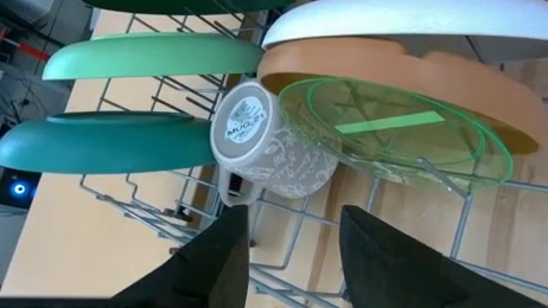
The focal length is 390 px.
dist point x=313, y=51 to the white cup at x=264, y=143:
0.127 m
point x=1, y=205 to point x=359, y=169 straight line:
2.764 m
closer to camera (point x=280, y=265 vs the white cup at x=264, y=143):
the white cup at x=264, y=143
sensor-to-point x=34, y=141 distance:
0.323 m
